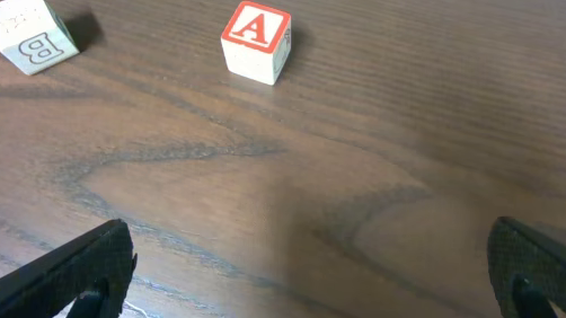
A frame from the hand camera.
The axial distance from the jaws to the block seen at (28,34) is 12 centimeters.
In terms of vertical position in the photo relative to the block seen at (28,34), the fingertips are further down.
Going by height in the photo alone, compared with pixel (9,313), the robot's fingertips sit higher.
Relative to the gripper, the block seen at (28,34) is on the left.
